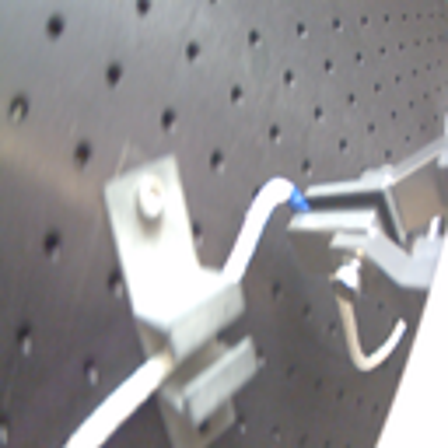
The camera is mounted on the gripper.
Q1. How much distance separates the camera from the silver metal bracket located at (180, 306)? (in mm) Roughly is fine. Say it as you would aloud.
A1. One hundred ten millimetres

